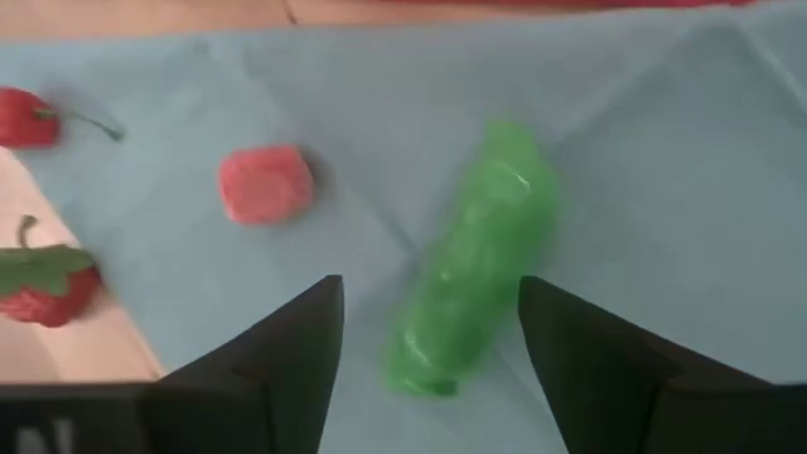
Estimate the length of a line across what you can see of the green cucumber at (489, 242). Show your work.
Actual size ≈ 8.4 cm
Endpoints: (422, 393), (535, 142)
Size in pixels = √((535 − 422)² + (393 − 142)²) = 275 px
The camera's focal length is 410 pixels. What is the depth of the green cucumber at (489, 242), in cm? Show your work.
Distance from the camera = focal length × actual size / size in pixels = 410 × 8.4 / 275 = 12.5 cm
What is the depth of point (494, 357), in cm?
13.9
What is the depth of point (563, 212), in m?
0.131
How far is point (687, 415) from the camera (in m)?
0.053
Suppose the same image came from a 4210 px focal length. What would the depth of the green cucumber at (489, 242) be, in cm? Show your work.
Distance from the camera = focal length × actual size / size in pixels = 4210 × 8.4 / 275 = 128.6 cm
